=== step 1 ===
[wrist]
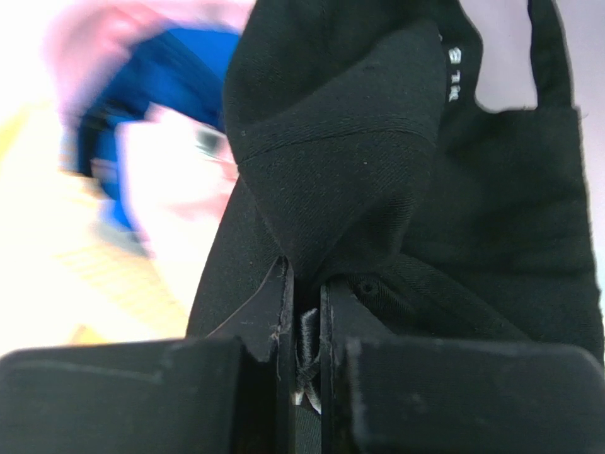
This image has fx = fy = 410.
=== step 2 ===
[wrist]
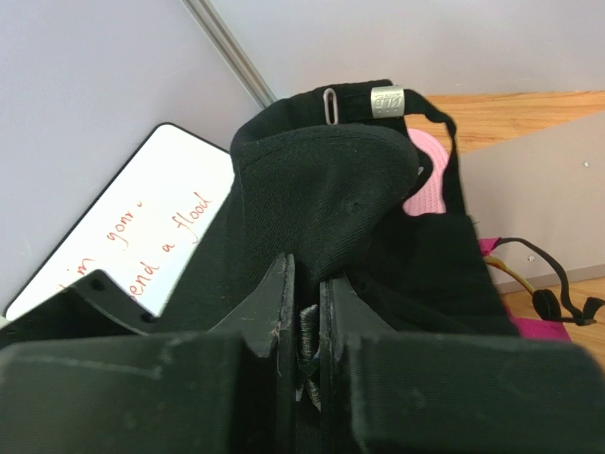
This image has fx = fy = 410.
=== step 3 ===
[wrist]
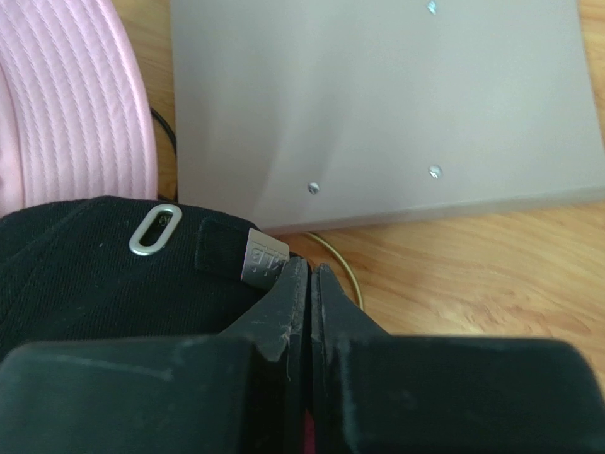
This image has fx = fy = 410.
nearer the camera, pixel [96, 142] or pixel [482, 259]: pixel [96, 142]
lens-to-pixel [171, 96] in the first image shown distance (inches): 12.5
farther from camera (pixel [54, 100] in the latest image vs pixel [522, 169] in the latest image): pixel [522, 169] in the latest image
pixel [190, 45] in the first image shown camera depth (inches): 12.6
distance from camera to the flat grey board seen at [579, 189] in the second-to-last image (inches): 19.9
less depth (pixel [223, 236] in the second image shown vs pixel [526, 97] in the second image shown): pixel [223, 236] in the second image shown
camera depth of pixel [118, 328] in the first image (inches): 16.6
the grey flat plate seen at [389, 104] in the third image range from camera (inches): 11.7
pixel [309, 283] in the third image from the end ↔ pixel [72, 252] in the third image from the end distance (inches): 16.3
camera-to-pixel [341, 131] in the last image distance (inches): 12.0
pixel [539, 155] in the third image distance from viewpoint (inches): 10.5
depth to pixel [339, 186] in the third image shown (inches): 11.8
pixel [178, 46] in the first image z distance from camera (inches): 12.5
